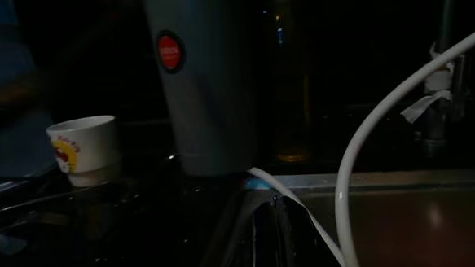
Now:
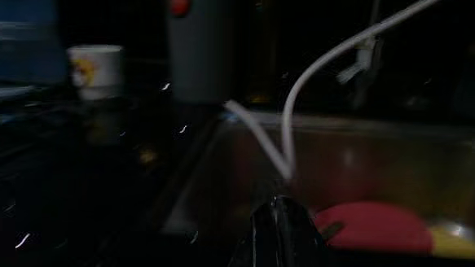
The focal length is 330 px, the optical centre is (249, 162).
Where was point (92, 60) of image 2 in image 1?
[72, 142]
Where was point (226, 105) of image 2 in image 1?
[251, 171]
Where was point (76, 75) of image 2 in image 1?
[60, 159]
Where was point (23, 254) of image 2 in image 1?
out of view
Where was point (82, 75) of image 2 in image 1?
[65, 160]
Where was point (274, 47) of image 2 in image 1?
[305, 88]
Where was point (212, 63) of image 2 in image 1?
[223, 123]
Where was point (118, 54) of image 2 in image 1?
[107, 128]
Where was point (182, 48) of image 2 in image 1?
[182, 110]
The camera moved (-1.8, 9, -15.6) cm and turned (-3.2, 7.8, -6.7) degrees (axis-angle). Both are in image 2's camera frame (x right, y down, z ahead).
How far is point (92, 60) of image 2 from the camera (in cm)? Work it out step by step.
In image 1: (72, 142)
Lens distortion: small
Corrected for the turn = (72, 142) rotated by (3.2, -7.8, 6.7) degrees = (13, 95)
Parallax in x = 13 − 92 = -79 px
Pixels from centre = 13 − 249 = -236 px
Depth = (focal length × move right − pixels from centre × move ahead) / parallax = (330 × (-1.8) − (-236) × (-15.6)) / (-79) = (-594 − 3681.6) / (-79) = -4275.6 / (-79) = 54.1 cm
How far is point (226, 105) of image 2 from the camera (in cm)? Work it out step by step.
In image 1: (251, 171)
Lens distortion: small
Corrected for the turn = (251, 171) rotated by (3.2, -7.8, 6.7) degrees = (206, 150)
Parallax in y = 150 − 105 = 45 px
Pixels from centre = 150 − 162 = -12 px
Depth = (focal length × move down − pixels from centre × move ahead) / parallax = (330 × 9 − (-12) × (-15.6)) / 45 = (2970 − 187.2) / 45 = 2782.8 / 45 = 61.8 cm
